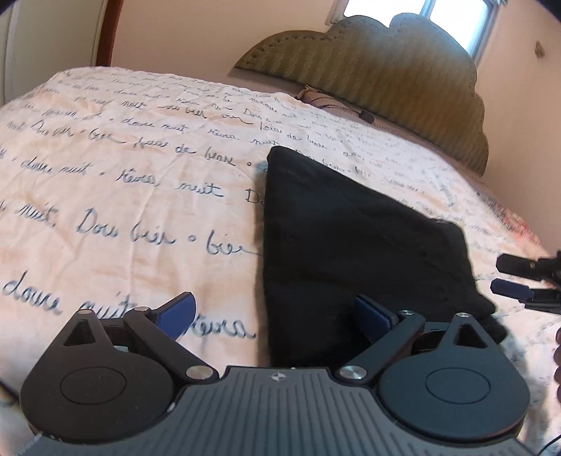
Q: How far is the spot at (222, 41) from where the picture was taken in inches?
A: 41
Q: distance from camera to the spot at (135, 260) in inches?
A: 6
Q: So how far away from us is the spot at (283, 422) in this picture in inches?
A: 2
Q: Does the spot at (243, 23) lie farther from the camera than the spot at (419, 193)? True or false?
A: True.
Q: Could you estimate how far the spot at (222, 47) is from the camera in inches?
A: 42
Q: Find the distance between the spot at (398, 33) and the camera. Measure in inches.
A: 40
